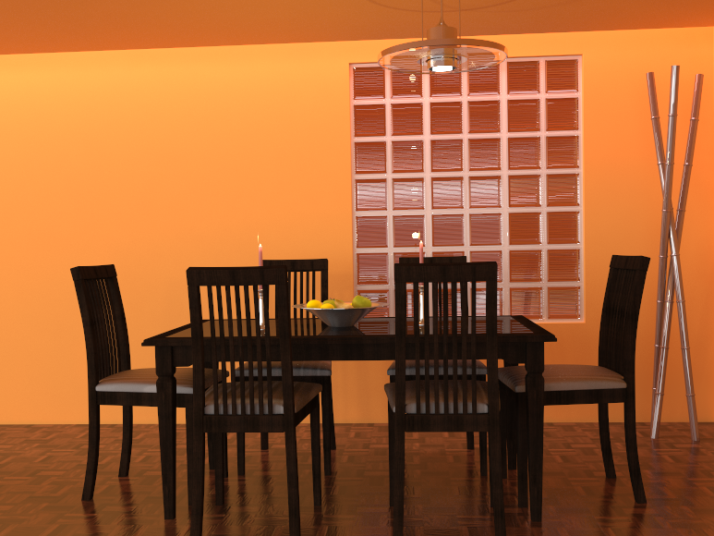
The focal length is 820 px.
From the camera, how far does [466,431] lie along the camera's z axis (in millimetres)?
2283

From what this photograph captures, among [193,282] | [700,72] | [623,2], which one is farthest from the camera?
[700,72]

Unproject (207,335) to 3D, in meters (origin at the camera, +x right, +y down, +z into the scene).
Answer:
(-0.48, 0.21, 2.61)

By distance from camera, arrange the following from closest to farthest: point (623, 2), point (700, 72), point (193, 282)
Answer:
1. point (193, 282)
2. point (623, 2)
3. point (700, 72)

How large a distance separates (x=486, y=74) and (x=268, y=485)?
84.3 inches

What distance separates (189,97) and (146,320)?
1097 millimetres

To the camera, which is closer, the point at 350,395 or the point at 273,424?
the point at 273,424

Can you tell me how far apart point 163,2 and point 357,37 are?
2.86 ft

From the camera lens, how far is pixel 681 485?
2840mm

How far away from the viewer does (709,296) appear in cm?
381

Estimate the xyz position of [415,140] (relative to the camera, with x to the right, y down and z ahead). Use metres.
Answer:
(0.27, -0.60, 3.88)

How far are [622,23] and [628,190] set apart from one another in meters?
0.84

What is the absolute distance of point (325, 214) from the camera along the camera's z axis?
3911 mm

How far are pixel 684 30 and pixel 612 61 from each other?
348 millimetres

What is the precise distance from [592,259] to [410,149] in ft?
3.26

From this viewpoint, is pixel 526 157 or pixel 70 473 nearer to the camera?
pixel 70 473

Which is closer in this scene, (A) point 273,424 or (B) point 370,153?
(A) point 273,424

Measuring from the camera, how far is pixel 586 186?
3.83 metres

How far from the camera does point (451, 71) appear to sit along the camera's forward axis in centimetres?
296

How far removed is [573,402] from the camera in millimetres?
2644

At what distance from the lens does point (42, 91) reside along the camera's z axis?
13.1ft

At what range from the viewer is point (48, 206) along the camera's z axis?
13.1 feet

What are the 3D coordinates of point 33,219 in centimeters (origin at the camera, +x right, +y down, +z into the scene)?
(-159, -24, 400)
